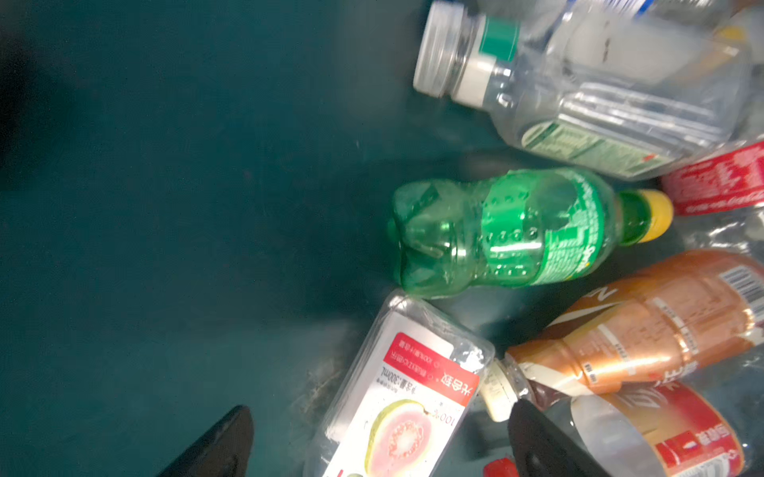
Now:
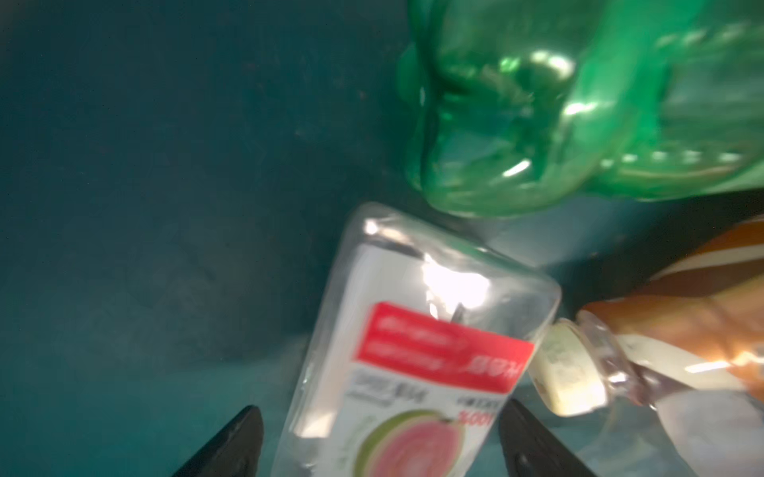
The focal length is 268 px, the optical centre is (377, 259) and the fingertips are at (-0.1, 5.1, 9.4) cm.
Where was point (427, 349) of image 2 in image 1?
[420, 363]
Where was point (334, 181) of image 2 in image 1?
[354, 279]
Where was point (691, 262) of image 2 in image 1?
[561, 319]
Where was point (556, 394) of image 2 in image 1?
[489, 404]
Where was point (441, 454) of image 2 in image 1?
[422, 436]
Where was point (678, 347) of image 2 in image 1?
[550, 368]
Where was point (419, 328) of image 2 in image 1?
[417, 350]
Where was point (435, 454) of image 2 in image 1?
[418, 434]
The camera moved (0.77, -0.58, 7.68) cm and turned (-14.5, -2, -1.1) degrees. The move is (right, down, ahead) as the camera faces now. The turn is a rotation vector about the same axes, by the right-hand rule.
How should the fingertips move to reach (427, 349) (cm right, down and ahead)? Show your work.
In image 1: (420, 363)
Lens distortion: small, but non-square pixels can throw off triangulation
Depth by eye: about 7.8 cm
Right of the camera: about 1.5 cm
Down from the camera: about 2.4 cm
Offset = (right, down, depth) - fingertips = (1.5, 2.4, 7.8) - (-0.1, 5.1, 9.4) = (1.6, -2.7, -1.6) cm
If I closed now, would that point be between the fingertips? no
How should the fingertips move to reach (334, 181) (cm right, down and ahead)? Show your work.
In image 1: (354, 279)
Lens distortion: small
With the camera's turn undone = (354, 279) rotated by (14.5, 2, 1.1) degrees = (363, 210)
Shift in x = 363 - 334 = 29 px
Pixels from centre = 363 - 377 = -14 px
Depth = (focal length * move right - pixels from centre * move ahead) / shift = (268 * 0.77 - (-14) * 7.68) / 29 = (206.36 - (-107.52)) / 29 = 313.88 / 29 = 10.8 cm
Right of the camera: about -1.7 cm
Down from the camera: about -2.9 cm
Offset = (right, down, depth) - fingertips = (-1.7, -2.9, 10.8) - (-0.1, 5.1, 9.4) = (-1.6, -8.0, 1.4) cm
If I closed now, would that point be between the fingertips? no
